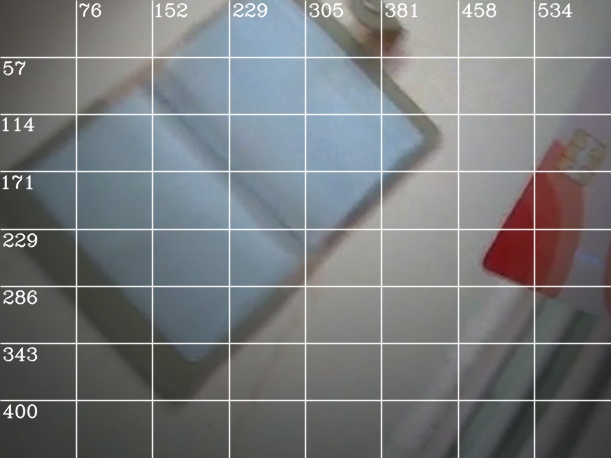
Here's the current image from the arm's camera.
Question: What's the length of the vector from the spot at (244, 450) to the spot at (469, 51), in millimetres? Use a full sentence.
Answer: The distance of the spot at (244, 450) from the spot at (469, 51) is about 199 mm.

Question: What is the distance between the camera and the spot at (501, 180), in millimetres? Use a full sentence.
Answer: The camera sees the spot at (501, 180) at a depth of 334 mm.

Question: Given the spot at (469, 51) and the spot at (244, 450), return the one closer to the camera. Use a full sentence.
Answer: Looking at the spot at (469, 51) and the spot at (244, 450), the camera sits closer to the spot at (244, 450).

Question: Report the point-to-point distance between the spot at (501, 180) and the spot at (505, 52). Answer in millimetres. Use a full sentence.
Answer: In the real scene, the spot at (501, 180) and the spot at (505, 52) are separated by 63 mm, point to point.

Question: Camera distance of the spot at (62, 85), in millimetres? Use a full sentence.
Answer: The photo places the spot at (62, 85) at a depth of 294 mm.

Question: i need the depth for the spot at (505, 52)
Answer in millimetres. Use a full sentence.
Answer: The spot at (505, 52) has a depth from the camera of 348 mm.

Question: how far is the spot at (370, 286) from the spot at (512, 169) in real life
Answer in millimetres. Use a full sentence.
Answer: The distance of the spot at (512, 169) from the spot at (370, 286) is about 86 mm.

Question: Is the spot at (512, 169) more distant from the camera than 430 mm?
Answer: no

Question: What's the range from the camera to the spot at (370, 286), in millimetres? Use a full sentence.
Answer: Looking through the camera, the spot at (370, 286) is about 309 mm away.

